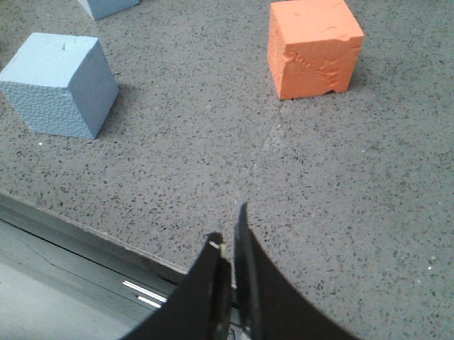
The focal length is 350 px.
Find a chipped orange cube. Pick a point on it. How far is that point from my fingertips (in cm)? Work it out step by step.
Where the fingertips would meet: pixel (233, 257), depth ≈ 11.7 cm
Chipped orange cube: pixel (316, 35), depth ≈ 27.5 cm
Forward = object depth - fingertip depth = 27.5 - 11.7 = 15.8 cm
Right of the fingertips ≈ 6.8 cm
Down from the fingertips ≈ -13.1 cm
Straight-line distance = √(forward² + right² + down²) = √(15.8² + 6.8² + (-13.1)²) = 21.6 cm
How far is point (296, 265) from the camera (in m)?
0.230
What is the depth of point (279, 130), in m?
0.297
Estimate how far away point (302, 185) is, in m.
0.265
